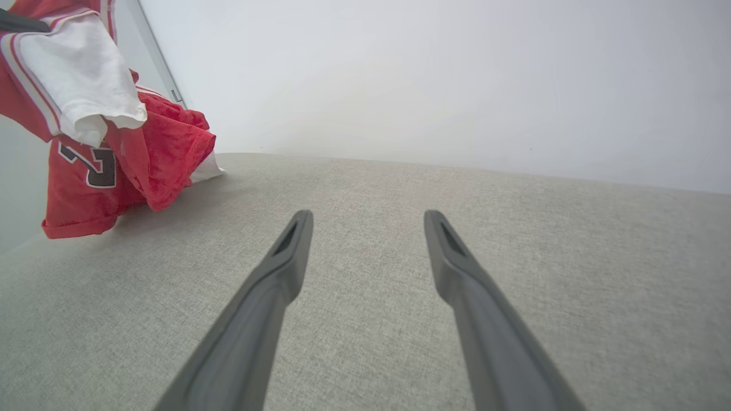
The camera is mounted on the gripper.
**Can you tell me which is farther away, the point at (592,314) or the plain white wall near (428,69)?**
The plain white wall near (428,69), I'd say.

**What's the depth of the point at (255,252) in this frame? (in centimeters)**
The depth is 26 cm.

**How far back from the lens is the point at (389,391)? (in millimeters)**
152 mm.

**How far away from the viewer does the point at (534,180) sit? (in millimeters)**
Roughly 328 mm from the viewpoint.

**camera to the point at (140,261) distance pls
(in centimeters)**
Its depth is about 28 cm.

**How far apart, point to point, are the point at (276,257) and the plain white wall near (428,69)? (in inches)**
approx 20 in

